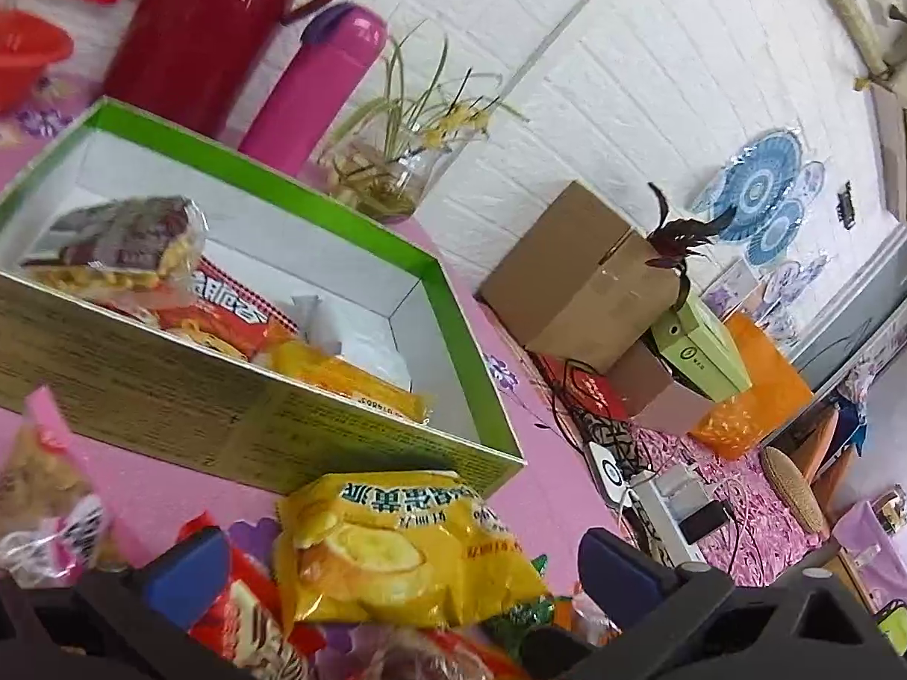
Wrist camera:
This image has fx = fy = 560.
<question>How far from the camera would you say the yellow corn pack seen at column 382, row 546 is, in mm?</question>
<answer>Close to 206 mm.</answer>
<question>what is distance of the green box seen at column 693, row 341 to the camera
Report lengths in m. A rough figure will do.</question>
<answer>0.90 m, roughly.</answer>
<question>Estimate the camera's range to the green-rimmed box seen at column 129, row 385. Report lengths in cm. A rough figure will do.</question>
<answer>The green-rimmed box seen at column 129, row 385 sits about 19 cm away.</answer>
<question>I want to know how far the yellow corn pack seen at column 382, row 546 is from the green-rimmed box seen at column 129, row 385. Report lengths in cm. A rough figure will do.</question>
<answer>Roughly 12 cm.</answer>
